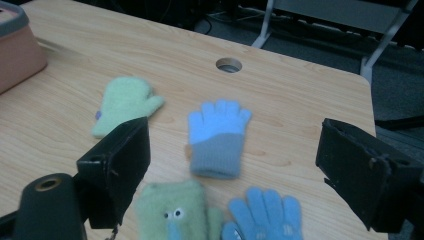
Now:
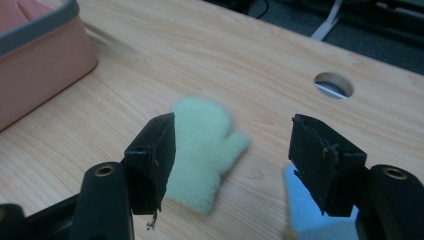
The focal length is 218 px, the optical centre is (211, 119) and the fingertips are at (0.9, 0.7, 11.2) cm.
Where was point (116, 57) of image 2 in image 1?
[63, 59]
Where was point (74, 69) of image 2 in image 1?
[27, 67]
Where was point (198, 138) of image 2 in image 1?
[126, 100]
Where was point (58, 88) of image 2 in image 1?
[14, 81]
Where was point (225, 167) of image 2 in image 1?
[145, 115]
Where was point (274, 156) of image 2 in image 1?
[182, 109]
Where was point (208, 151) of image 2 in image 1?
[133, 106]
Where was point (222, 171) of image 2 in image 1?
[143, 117]
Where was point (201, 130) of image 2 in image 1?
[128, 95]
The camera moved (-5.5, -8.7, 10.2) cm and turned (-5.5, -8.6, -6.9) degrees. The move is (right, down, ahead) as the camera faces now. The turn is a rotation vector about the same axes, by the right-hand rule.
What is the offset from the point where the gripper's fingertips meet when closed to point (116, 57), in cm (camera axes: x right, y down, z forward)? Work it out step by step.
In image 1: (63, 59)
Lens distortion: small
With the camera's turn undone = (63, 59) rotated by (5.5, 8.6, 6.9) degrees = (111, 27)
Disparity in y = 27 - 57 = -30 px
Pixels from centre = 27 - 119 = -92 px
Depth = (focal length * move down - pixels from centre * move ahead) / disparity = (218 * (-8.7) - (-92) * 10.2) / (-30) = (-1896.6 - (-938.4)) / (-30) = -958.2 / (-30) = 31.9 cm
Right of the camera = (x - centre x) * depth / focal length = (116 - 211) * 31.9 / 218 = -13.9 cm
Down from the camera = (y - centre y) * depth / focal length = (57 - 119) * 31.9 / 218 = -9.1 cm
Offset = (right, down, depth) - fingertips = (-13.9, -9.1, 31.9) - (0.9, 0.7, 11.2) = (-14.8, -9.8, 20.7) cm
Between the fingers? no
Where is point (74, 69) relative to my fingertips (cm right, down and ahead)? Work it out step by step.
In image 1: (27, 67)
Lens distortion: small
With the camera's turn undone = (27, 67) rotated by (5.5, 8.6, 6.9) degrees = (80, 32)
Disparity in y = 32 - 69 = -37 px
Pixels from centre = 32 - 119 = -87 px
Depth = (focal length * move down - pixels from centre * move ahead) / disparity = (218 * (-8.7) - (-87) * 10.2) / (-37) = (-1896.6 - (-887.4)) / (-37) = -1009.2 / (-37) = 27.3 cm
Right of the camera: about -17.3 cm
Down from the camera: about -6.4 cm
Offset = (right, down, depth) - fingertips = (-17.3, -6.4, 27.3) - (0.9, 0.7, 11.2) = (-18.2, -7.1, 16.1) cm
Between the fingers? no
